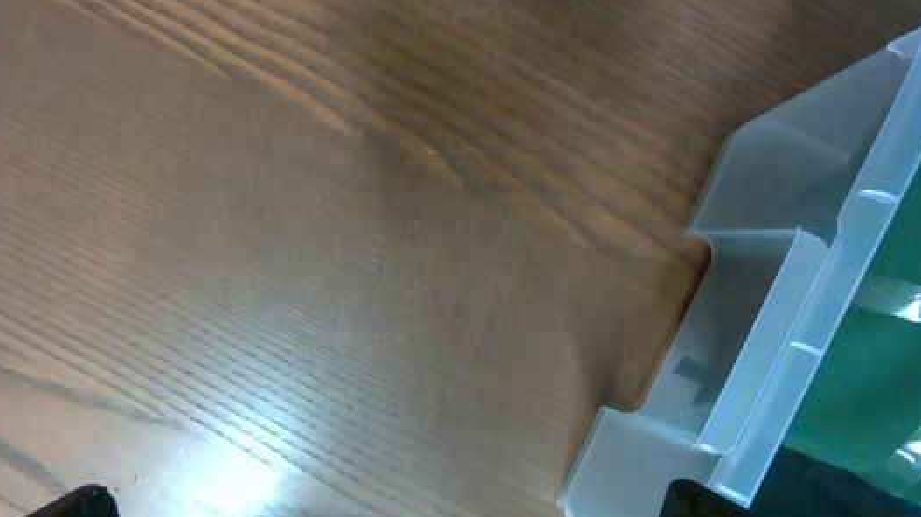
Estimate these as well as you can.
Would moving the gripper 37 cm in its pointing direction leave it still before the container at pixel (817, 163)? no
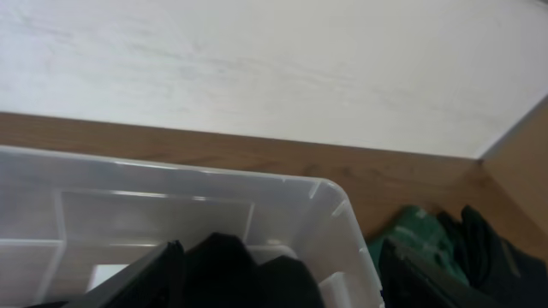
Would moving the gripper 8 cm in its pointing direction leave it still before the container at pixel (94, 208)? yes
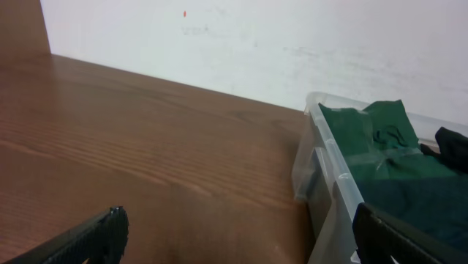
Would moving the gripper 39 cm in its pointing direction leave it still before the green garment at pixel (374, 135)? no
